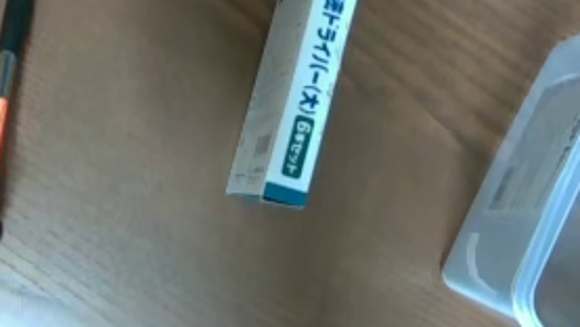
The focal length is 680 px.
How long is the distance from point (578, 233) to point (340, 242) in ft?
0.477

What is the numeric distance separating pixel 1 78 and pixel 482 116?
0.273 metres

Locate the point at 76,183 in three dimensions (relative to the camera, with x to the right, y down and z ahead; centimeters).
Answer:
(-11.6, 1.1, 35.6)

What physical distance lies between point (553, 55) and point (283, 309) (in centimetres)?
21.5

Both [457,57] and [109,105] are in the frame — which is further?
[457,57]

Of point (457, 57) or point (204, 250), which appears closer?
point (204, 250)

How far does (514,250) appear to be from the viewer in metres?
0.331

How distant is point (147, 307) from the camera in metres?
0.363

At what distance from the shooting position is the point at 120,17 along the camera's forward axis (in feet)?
1.202

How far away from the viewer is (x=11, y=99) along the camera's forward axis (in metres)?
0.349

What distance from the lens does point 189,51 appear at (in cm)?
37.6

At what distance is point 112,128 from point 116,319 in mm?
103

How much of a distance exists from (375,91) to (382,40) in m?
0.030

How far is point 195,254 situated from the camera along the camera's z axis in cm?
37.2

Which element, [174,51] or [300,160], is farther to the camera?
[174,51]

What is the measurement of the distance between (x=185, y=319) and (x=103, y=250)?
2.29 inches

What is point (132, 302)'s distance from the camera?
361 mm

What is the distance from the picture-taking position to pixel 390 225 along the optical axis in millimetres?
401

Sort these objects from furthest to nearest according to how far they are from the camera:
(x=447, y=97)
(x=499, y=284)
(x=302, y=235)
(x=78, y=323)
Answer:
(x=447, y=97) → (x=302, y=235) → (x=78, y=323) → (x=499, y=284)

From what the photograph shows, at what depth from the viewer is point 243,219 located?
14.93 inches

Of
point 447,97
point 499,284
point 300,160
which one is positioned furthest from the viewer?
point 447,97

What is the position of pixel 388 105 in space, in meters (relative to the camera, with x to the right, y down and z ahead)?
(0.054, -0.033, 0.404)

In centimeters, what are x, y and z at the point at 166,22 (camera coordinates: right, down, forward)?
(-7.0, -7.9, 37.3)
